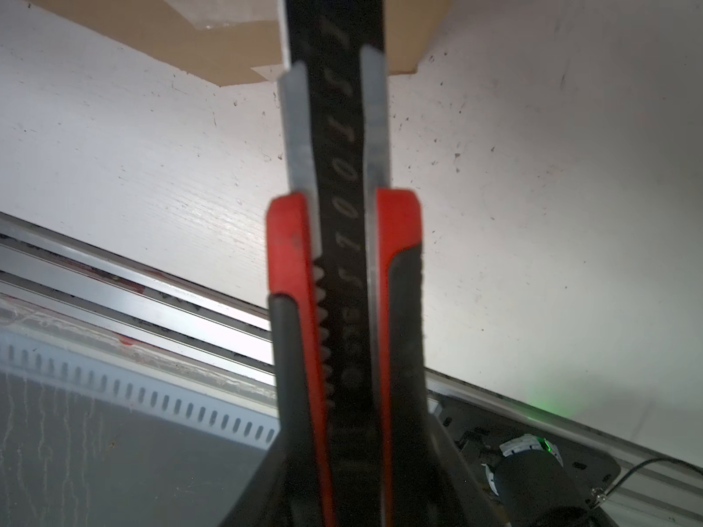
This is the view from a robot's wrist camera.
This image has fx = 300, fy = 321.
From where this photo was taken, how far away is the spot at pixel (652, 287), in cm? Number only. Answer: 23.6
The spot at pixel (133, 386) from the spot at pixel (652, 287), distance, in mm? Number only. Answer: 455
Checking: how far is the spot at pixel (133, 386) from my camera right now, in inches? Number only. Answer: 10.8
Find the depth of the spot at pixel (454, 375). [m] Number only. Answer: 0.267
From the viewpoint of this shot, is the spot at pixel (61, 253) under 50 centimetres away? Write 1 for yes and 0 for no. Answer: 1
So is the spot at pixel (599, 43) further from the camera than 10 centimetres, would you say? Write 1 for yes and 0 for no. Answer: 1
